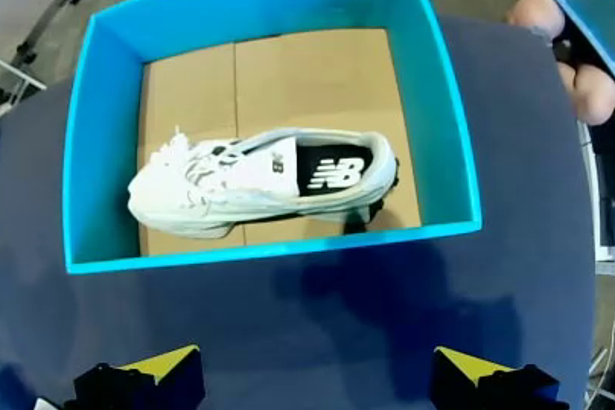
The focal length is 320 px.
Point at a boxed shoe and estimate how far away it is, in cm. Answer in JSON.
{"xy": [268, 182], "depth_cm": 26.8}
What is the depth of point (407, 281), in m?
0.373
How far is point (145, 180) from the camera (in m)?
0.305
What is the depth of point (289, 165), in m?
0.264
